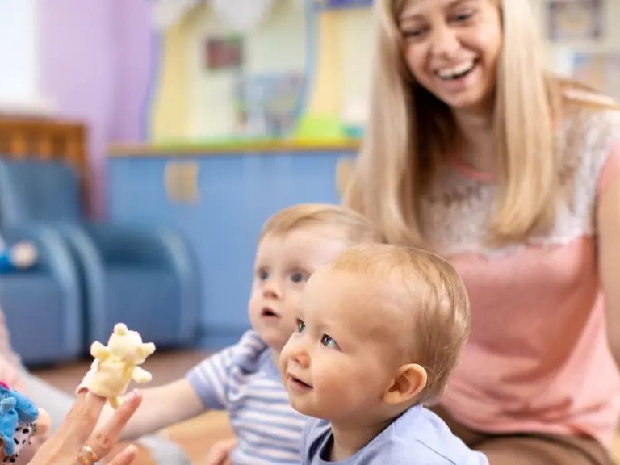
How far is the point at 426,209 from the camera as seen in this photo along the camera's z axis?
1.78 metres

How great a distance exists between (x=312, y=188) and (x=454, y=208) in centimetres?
292

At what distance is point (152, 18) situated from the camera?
543 centimetres

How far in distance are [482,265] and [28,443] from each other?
704 mm

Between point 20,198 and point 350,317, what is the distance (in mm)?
3788

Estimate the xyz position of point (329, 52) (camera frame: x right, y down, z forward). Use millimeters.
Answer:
(89, -813, 5110)

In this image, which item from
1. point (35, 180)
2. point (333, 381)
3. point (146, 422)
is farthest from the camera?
point (35, 180)

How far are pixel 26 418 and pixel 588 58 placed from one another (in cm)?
385

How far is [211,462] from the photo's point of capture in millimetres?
1518

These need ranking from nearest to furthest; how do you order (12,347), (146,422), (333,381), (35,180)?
(333,381) → (146,422) → (12,347) → (35,180)

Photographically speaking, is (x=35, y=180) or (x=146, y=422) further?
(x=35, y=180)

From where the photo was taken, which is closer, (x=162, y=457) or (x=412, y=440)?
(x=412, y=440)

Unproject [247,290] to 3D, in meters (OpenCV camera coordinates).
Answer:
(-0.27, 0.25, 4.83)

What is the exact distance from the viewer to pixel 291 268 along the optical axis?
4.62ft

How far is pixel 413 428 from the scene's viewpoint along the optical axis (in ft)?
3.75

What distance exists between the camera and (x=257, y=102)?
5319mm

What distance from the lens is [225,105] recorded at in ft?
18.0

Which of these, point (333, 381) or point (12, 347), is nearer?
point (333, 381)

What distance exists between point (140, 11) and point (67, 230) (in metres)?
1.52

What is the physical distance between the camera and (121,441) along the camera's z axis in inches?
58.7

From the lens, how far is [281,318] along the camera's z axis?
140cm

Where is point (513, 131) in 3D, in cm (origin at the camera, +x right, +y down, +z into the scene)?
(29, -14, 163)

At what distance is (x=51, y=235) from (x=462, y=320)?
3.40 metres
